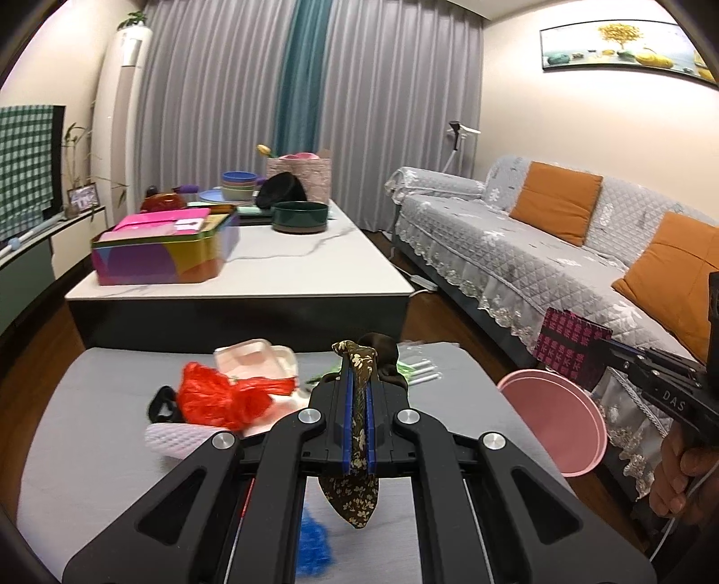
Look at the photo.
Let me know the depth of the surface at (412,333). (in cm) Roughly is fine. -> approximately 104 centimeters
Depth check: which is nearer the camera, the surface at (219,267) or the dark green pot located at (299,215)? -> the surface at (219,267)
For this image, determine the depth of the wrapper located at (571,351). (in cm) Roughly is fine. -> approximately 18 centimeters
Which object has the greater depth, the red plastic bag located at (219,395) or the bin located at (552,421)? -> the bin
